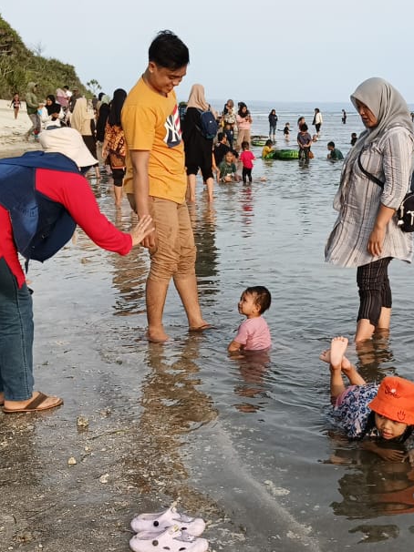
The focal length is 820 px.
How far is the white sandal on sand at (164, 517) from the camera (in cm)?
326.8
